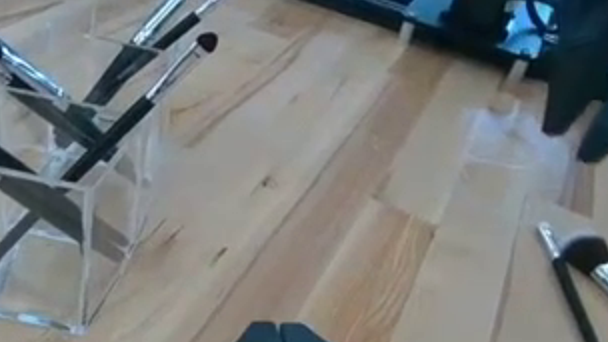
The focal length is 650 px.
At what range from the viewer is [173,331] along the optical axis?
0.922 ft

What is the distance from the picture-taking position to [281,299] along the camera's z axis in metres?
0.32

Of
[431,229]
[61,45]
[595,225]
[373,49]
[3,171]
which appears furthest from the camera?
[373,49]

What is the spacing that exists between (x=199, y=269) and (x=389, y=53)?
353mm

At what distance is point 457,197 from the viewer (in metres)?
0.43

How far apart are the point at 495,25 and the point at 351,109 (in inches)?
8.37

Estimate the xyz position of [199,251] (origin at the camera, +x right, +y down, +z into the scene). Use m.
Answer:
(-0.054, 0.041, 0.329)

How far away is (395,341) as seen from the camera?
308 mm

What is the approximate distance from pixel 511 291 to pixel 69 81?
1.019ft

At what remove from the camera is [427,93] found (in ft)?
1.83

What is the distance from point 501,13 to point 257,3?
225mm

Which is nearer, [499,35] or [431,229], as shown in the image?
[431,229]

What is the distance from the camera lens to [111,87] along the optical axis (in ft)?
1.14

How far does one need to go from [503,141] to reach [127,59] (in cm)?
29.8

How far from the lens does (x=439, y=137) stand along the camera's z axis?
1.627 ft

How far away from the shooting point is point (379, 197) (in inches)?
16.15

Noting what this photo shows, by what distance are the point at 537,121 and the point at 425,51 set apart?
129 millimetres

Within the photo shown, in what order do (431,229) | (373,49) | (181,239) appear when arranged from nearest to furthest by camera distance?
(181,239), (431,229), (373,49)

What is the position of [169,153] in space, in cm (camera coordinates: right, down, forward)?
(-8.4, -1.1, 39.8)

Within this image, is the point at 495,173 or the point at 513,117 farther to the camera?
the point at 513,117

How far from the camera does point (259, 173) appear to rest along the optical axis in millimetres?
403

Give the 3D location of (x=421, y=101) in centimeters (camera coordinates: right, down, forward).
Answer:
(9.1, -5.4, 54.3)

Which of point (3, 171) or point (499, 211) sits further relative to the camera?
point (499, 211)
